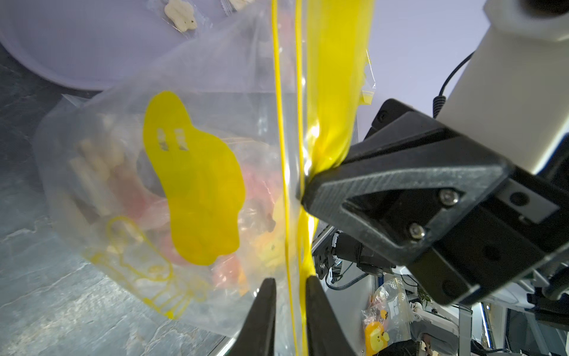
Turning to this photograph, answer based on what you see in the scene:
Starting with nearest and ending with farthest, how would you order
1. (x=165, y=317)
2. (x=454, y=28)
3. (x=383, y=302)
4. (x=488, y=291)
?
1. (x=488, y=291)
2. (x=165, y=317)
3. (x=454, y=28)
4. (x=383, y=302)

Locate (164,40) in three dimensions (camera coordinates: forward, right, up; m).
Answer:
(0.199, -0.122, 0.125)

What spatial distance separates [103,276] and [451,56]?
2.640 ft

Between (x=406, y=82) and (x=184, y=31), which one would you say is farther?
(x=406, y=82)

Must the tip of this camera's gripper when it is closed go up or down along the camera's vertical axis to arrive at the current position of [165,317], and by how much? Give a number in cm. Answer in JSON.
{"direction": "down", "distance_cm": 8.7}

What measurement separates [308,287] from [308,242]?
18 mm

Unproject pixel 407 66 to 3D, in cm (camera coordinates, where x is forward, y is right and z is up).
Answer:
(59.6, 35.9, 30.3)

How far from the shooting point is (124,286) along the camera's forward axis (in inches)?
7.00

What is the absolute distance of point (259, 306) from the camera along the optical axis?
2.92 inches

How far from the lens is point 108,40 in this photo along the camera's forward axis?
6.51 inches

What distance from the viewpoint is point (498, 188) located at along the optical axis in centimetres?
7.9

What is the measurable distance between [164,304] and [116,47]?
22.5 centimetres

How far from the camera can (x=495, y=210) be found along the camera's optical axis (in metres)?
0.084

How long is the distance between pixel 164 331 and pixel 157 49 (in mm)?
266

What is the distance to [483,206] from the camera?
8.4cm

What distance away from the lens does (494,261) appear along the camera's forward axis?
8.3cm

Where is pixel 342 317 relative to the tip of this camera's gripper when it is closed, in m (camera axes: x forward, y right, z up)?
(0.478, 0.159, -0.331)

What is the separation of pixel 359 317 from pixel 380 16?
35.82 inches

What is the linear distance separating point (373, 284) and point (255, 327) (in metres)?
0.900

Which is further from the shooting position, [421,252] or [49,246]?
[49,246]

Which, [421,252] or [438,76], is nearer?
[421,252]

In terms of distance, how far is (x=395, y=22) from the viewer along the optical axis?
0.590 m

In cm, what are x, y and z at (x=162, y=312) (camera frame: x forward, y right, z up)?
(20.2, -12.6, -13.0)

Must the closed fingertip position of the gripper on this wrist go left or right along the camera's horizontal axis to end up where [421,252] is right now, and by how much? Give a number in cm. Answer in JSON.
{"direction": "right", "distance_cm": 6.7}

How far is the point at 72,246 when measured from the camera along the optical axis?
153 mm

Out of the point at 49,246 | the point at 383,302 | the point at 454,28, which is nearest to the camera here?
the point at 49,246

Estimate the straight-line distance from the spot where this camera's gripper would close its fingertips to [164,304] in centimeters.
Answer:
17.4
